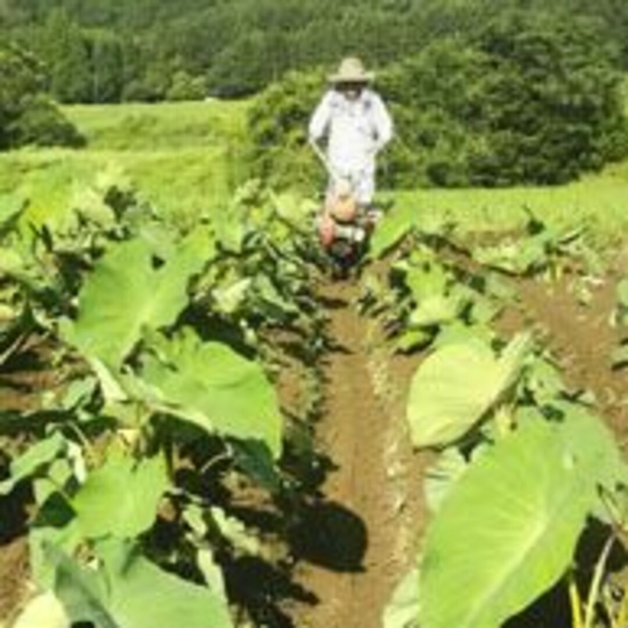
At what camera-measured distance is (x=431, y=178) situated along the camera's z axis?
37.9 meters

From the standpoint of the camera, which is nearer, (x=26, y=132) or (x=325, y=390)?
(x=325, y=390)

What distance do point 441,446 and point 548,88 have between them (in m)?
39.0

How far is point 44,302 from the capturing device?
739 centimetres

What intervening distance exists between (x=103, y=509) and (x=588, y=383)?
413 cm

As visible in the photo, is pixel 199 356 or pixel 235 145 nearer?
pixel 199 356

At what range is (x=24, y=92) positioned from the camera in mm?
51938

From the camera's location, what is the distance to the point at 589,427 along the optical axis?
487cm

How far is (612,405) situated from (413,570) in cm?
263

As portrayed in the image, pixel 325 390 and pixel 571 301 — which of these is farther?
pixel 571 301

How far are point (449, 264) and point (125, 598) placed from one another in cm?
735

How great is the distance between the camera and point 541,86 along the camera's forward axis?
43344 mm

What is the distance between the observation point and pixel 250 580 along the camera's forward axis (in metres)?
5.41

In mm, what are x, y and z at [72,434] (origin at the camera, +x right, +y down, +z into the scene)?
(-720, 360, 5289)

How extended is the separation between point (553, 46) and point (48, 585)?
41524mm

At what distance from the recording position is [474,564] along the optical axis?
12.1ft

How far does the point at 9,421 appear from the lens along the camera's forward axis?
4.95 metres

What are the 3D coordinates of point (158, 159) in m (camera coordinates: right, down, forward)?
(-3.08, -3.06, 35.09)

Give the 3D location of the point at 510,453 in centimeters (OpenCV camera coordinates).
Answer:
(42, 30, 375)

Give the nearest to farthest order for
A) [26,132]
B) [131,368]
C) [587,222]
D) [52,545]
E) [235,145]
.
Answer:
[52,545] → [131,368] → [587,222] → [235,145] → [26,132]

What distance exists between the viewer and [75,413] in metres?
5.22

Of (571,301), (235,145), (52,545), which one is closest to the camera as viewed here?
(52,545)

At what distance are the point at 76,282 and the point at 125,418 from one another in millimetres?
3341
